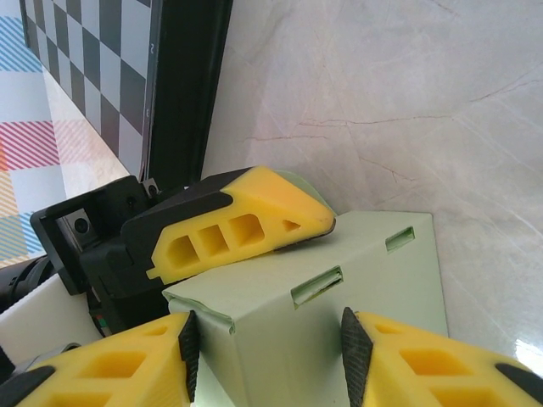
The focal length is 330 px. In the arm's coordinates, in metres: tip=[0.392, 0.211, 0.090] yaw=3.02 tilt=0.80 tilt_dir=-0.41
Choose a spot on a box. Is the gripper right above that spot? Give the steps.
Box: pixel (268, 309)
Spot straight below the gripper: (272, 330)
Error right in the picture: about 0.006 m
Error up in the picture: about 0.012 m
Picture right, in the arm's axes = (cos(yaw), sin(yaw)) = (cos(3.02), sin(3.02)) = (-0.993, 0.121)
Picture up, in the arm's axes = (-sin(yaw), cos(yaw)) = (-0.121, -0.993)
Move = error right * picture right + error up * picture up = 0.006 * (-0.993, 0.121) + 0.012 * (-0.121, -0.993) = (-0.007, -0.011) m
Target = tip + move = (0.392, 0.211) + (-0.007, -0.011) = (0.385, 0.200) m
Length of the move = sqrt((-0.007)^2 + (-0.011)^2) = 0.013 m
Lined up (within 0.02 m)? 0.013 < 0.02, so yes
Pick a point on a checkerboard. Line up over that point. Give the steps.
Checkerboard: pixel (95, 46)
Spot straight below the gripper: (272, 330)
Error right in the picture: about -0.236 m
Error up in the picture: about 0.116 m
Picture right, in the arm's axes = (cos(yaw), sin(yaw)) = (cos(3.02), sin(3.02)) = (-0.993, 0.121)
Picture up, in the arm's axes = (-sin(yaw), cos(yaw)) = (-0.121, -0.993)
Move = error right * picture right + error up * picture up = -0.236 * (-0.993, 0.121) + 0.116 * (-0.121, -0.993) = (0.220, -0.144) m
Target = tip + move = (0.392, 0.211) + (0.220, -0.144) = (0.612, 0.067) m
Length of the move = sqrt(0.220^2 + (-0.144)^2) = 0.263 m
Lined up before moving (within 0.02 m)? 0.263 >= 0.02, so no
